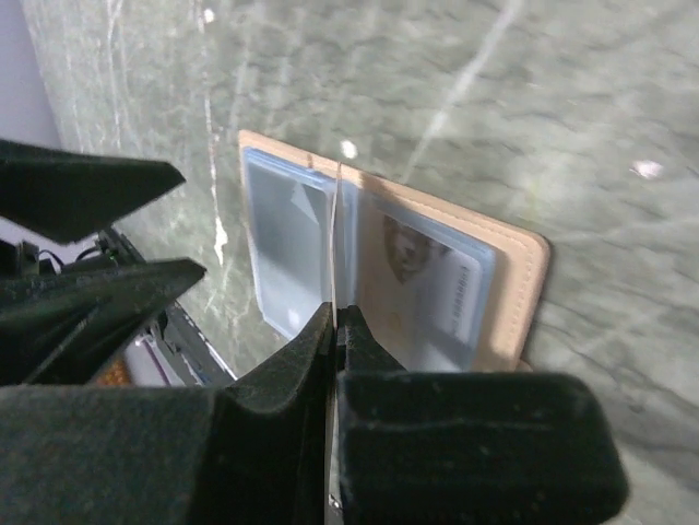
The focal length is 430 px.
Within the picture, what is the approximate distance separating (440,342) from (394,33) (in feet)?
0.332

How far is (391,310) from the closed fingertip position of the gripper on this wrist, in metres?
0.023

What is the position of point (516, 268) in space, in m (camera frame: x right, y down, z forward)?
(0.044, 0.003, 0.119)

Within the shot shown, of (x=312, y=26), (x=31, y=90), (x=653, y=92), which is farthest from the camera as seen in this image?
(x=31, y=90)

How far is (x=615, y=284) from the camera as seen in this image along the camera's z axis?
10.4cm

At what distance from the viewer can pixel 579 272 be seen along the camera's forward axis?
11.0 centimetres

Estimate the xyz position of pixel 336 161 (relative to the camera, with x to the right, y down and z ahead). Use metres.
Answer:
(-0.008, -0.038, 0.167)

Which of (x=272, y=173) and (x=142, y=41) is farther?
(x=142, y=41)

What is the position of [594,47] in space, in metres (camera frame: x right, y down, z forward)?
(0.051, -0.046, 0.092)

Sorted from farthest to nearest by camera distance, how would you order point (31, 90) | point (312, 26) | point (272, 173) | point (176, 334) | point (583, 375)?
point (31, 90) > point (176, 334) > point (272, 173) > point (312, 26) > point (583, 375)

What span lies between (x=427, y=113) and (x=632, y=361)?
0.087 metres

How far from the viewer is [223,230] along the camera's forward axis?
0.273 metres

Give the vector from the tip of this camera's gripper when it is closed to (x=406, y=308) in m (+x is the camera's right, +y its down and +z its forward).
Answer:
(0.021, 0.001, 0.009)

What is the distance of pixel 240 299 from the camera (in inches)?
11.30

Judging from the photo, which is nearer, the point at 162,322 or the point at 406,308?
the point at 406,308

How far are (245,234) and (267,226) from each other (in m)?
0.034

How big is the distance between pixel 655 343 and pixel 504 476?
94 millimetres

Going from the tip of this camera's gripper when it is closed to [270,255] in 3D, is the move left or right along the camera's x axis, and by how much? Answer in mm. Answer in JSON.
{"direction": "left", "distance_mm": 44}

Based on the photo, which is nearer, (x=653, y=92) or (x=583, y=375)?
(x=653, y=92)

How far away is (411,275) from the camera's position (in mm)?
151

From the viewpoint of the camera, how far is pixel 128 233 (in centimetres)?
47.9

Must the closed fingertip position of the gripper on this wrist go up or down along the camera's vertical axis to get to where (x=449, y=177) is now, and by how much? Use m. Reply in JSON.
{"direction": "up", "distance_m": 0.042}

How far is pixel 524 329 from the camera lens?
0.406 ft

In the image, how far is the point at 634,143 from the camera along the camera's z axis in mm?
92

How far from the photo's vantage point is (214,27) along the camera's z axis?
0.205 meters

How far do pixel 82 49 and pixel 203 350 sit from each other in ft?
0.969

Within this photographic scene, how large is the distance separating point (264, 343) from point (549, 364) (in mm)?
196
